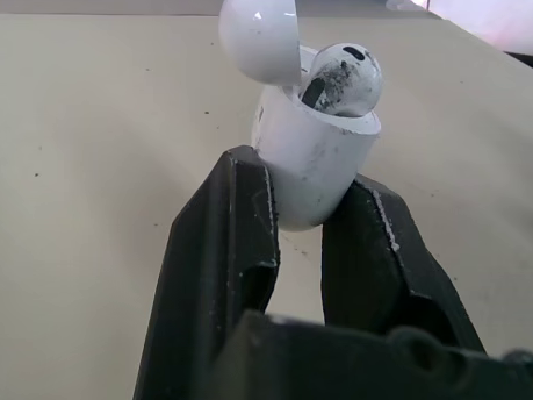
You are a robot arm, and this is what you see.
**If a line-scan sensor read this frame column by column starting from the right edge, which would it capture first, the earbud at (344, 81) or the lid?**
The earbud.

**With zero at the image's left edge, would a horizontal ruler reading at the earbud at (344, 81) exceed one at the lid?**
Yes.

